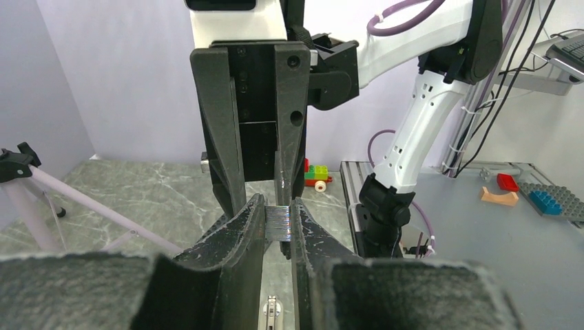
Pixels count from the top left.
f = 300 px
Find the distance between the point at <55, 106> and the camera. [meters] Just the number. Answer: 0.712
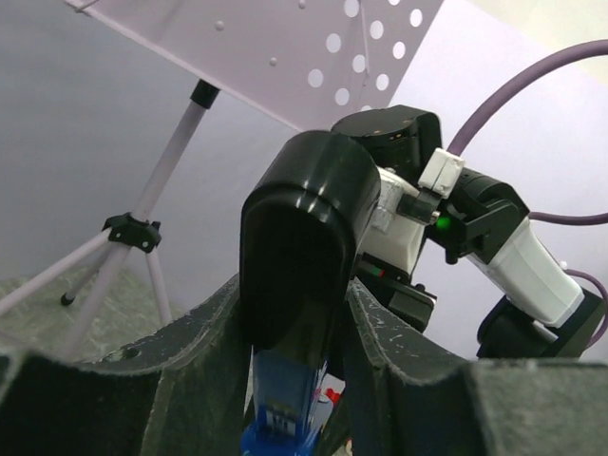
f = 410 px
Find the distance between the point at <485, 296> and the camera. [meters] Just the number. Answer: 0.815
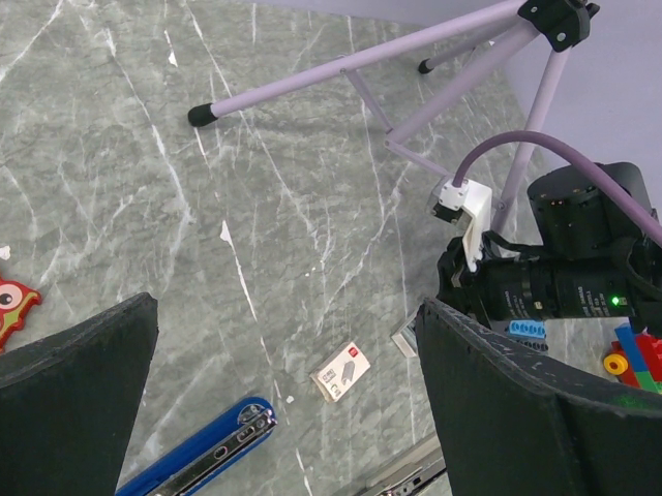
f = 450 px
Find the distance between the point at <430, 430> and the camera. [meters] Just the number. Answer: 0.469
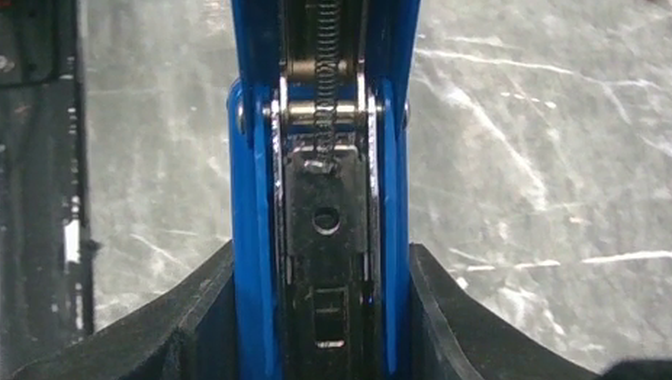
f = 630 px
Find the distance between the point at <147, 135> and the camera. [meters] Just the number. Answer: 0.450
